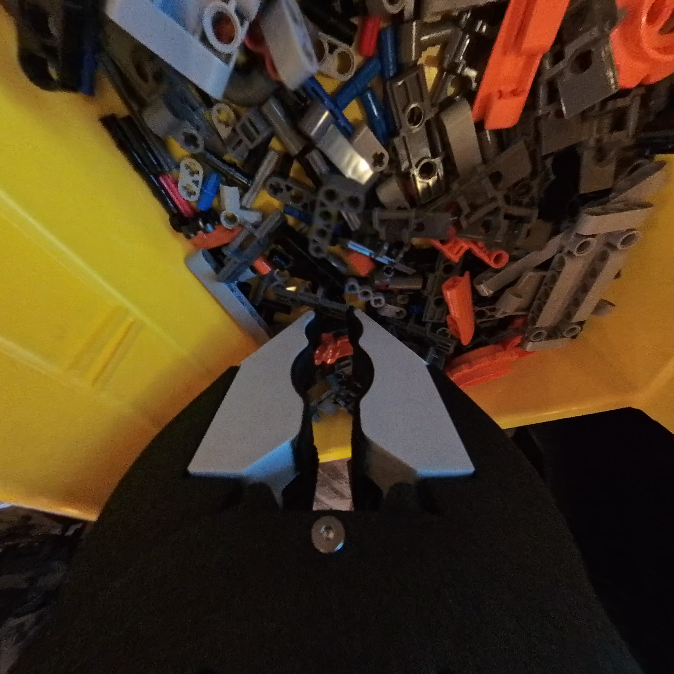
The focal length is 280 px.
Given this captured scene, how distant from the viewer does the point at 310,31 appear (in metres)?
0.08

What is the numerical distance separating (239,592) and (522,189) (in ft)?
0.48

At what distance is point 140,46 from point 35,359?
3.41 inches

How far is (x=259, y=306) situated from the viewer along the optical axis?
0.474ft

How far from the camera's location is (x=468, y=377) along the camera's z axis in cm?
15.2

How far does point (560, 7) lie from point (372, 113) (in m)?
0.05

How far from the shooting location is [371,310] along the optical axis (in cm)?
15.3

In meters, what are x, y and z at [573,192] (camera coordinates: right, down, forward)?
(0.084, -0.051, 0.101)

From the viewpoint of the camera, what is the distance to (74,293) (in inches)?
2.96

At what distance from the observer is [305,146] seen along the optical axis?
0.322 ft

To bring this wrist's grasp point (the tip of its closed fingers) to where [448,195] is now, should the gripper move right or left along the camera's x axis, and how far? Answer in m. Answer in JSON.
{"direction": "right", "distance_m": 0.040}

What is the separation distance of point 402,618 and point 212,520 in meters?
0.04

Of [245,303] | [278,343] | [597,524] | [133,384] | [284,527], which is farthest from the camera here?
[597,524]

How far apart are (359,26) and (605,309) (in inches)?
6.04

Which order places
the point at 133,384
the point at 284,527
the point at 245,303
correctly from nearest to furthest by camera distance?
the point at 284,527, the point at 133,384, the point at 245,303

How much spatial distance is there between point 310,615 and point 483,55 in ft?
0.45

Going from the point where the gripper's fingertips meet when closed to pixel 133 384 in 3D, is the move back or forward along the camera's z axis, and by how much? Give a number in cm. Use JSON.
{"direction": "back", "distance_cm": 6.7}

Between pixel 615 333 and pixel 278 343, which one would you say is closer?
pixel 278 343

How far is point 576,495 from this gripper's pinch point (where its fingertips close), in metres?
0.33

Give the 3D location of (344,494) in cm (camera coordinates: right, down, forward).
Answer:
(7.3, 146.6, 262.6)

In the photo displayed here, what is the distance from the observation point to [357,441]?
76 millimetres

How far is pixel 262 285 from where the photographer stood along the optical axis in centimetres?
13.5

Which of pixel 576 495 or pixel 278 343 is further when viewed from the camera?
pixel 576 495

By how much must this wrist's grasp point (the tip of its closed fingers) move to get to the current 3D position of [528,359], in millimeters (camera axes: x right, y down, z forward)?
(118, 29, 22)

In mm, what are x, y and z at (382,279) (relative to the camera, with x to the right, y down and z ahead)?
(21, -26, 130)

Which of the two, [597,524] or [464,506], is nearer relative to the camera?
[464,506]

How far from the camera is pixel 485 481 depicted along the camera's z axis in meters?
0.06
